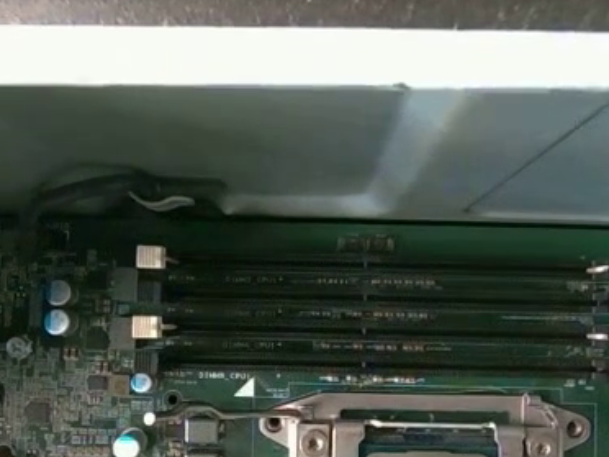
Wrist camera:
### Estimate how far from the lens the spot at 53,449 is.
0.199 metres

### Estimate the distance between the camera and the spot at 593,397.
0.197 metres

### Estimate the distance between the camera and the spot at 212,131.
0.136 metres

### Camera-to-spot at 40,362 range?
0.203 metres

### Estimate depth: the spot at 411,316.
0.200 metres

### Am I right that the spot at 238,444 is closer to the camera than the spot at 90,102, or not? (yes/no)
no

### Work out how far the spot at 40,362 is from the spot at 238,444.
0.068 metres

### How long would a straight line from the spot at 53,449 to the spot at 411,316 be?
0.120 metres

